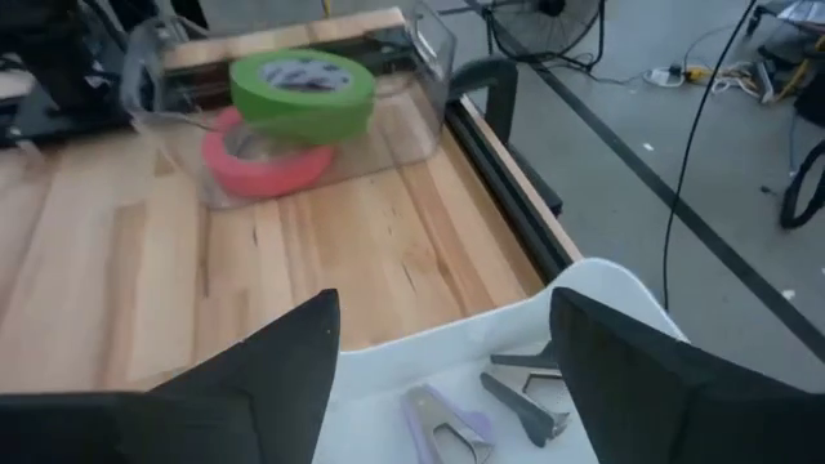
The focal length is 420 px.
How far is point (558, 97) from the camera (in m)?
1.941
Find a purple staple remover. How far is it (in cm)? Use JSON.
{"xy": [431, 413], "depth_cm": 24.4}
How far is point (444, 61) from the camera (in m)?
0.346
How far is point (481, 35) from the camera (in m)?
2.397
